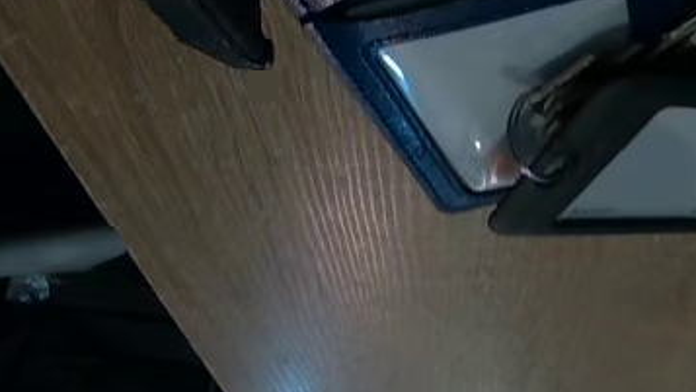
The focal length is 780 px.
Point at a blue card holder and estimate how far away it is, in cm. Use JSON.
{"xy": [445, 24], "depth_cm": 13.9}
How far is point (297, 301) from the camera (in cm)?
26.4
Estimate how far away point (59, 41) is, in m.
0.163
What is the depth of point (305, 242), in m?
0.230
